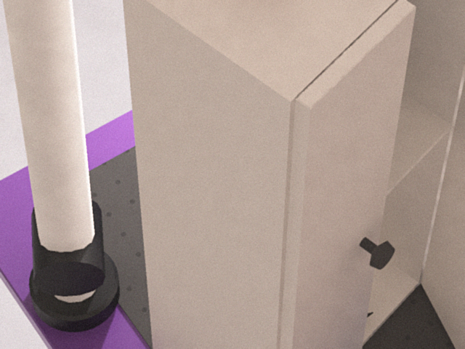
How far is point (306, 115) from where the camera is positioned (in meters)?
1.167

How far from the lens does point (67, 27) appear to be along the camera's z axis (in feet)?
4.458

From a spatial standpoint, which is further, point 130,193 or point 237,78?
point 130,193

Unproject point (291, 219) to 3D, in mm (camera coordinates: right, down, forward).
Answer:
(48, 36, 1299)

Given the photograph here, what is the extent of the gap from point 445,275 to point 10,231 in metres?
0.498

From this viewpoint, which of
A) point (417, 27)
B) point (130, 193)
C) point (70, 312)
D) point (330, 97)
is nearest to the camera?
point (330, 97)

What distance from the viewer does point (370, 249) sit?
145.1 centimetres

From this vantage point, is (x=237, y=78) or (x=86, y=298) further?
(x=86, y=298)

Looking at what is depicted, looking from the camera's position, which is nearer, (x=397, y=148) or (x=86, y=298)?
(x=397, y=148)

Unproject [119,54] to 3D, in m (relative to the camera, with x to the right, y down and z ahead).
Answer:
(-0.208, -0.220, 2.949)

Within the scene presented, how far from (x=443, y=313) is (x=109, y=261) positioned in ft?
1.214

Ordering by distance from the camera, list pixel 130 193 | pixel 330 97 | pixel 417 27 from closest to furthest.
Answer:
pixel 330 97 < pixel 417 27 < pixel 130 193

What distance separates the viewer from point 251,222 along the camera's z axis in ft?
4.415

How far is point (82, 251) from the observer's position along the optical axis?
165.3 centimetres

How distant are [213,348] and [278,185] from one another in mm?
388

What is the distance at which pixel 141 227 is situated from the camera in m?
1.832

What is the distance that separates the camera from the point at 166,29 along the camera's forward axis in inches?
47.92

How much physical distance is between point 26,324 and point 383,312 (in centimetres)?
102.3

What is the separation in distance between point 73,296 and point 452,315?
1.337 ft

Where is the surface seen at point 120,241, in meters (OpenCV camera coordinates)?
(-0.127, 0.075, 1.822)

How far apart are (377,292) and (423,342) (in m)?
0.075

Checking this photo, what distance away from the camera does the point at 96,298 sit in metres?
1.743

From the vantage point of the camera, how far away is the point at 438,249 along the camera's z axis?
169.3cm
